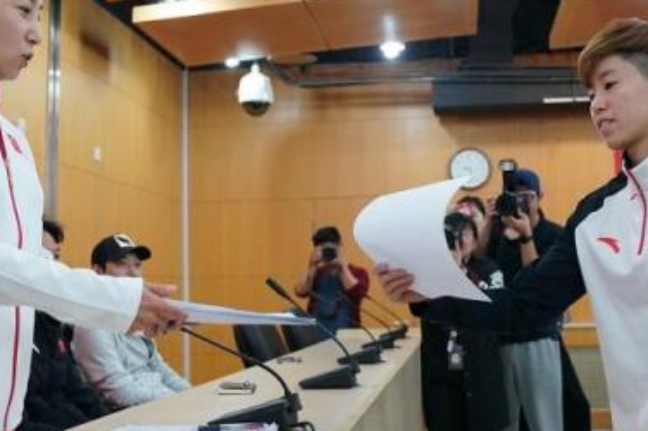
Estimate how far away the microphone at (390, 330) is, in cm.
385.7
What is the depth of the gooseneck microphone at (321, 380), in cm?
200.2
